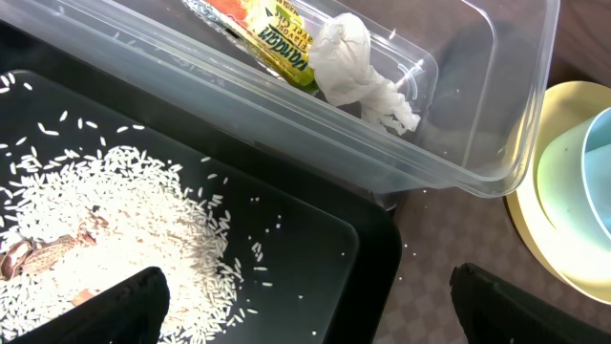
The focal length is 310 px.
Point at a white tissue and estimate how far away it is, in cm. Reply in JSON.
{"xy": [350, 82], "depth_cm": 18.6}
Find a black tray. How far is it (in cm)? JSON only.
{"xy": [334, 224], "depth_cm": 21.6}
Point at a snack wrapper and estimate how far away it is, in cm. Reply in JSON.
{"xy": [260, 24], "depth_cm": 21.5}
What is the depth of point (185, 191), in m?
0.197
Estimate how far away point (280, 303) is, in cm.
19.7
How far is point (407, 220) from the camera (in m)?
0.229
